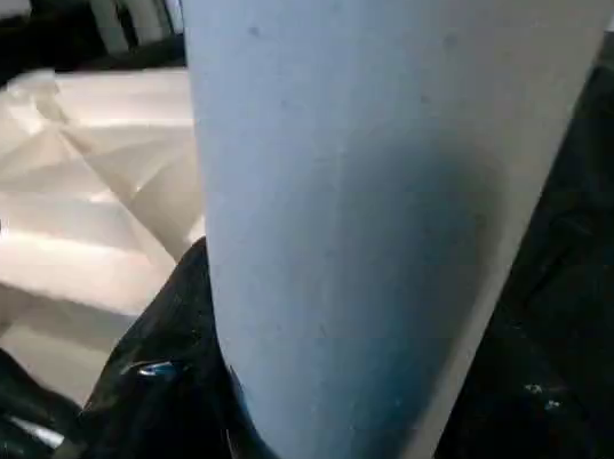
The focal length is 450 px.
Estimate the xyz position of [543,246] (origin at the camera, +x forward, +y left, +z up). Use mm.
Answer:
(241, -125, -9)

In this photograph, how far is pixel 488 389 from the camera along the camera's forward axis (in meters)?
0.068

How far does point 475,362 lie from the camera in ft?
0.235

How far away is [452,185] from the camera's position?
0.047 meters

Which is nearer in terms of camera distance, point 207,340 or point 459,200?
point 459,200

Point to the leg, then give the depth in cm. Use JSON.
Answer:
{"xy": [383, 184], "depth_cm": 4.7}

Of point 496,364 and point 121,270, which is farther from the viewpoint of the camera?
point 121,270

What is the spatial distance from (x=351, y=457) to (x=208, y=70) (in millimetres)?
58

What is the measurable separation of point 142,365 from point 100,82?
537mm

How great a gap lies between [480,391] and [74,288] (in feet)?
0.780

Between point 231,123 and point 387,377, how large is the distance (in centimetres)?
3.8

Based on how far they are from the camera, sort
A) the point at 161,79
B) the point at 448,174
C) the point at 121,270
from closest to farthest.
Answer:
the point at 448,174 → the point at 121,270 → the point at 161,79

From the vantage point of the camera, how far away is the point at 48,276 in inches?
10.21

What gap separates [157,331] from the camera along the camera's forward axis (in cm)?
6.9

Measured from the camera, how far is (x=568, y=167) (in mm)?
300

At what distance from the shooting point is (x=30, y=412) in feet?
0.520

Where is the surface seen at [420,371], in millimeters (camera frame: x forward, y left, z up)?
(61, -15, -19)

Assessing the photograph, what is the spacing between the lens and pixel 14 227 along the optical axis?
0.313 meters
